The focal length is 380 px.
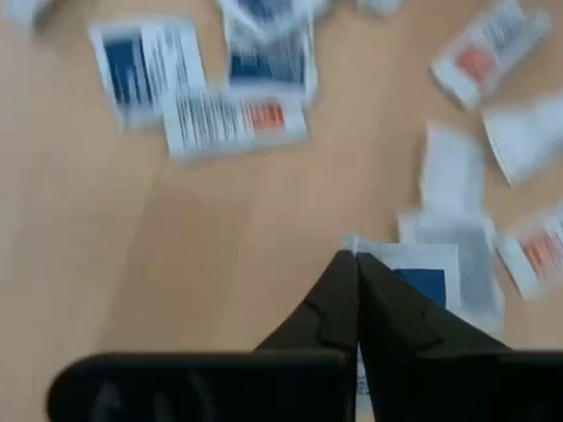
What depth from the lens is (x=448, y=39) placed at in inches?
7.32

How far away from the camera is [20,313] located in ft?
0.54

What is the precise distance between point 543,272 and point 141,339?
188 mm

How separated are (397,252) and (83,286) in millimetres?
138

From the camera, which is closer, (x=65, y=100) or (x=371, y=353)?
(x=371, y=353)

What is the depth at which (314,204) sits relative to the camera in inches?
6.93

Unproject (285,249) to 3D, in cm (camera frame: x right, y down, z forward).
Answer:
(0.2, 1.7, 17.3)

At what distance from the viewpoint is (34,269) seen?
168 mm

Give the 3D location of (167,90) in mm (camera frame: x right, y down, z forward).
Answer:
(-52, -55, 179)

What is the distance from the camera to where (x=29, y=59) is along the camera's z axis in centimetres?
18.1

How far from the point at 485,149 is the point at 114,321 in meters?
0.19

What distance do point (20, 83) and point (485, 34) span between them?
0.22 meters

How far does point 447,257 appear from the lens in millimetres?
172

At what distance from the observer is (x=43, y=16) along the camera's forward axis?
0.603ft

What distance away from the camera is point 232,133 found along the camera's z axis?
17.9 cm

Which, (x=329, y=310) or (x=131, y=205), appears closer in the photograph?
(x=329, y=310)

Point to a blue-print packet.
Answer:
[419, 281]
